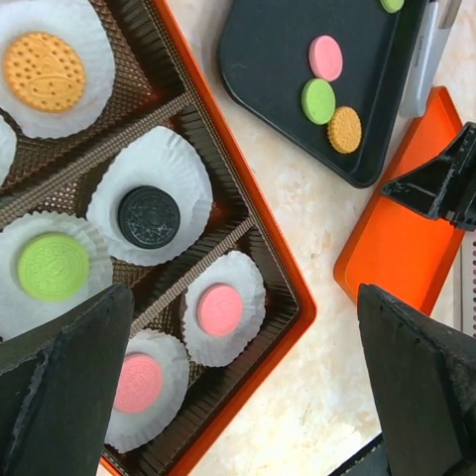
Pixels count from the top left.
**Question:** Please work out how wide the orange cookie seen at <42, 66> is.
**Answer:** That'd be about 1.9 in.

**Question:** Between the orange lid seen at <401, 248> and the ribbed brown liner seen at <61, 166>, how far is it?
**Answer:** Straight line: 17.3 in.

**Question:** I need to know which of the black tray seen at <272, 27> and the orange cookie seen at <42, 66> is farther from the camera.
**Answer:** I think the black tray.

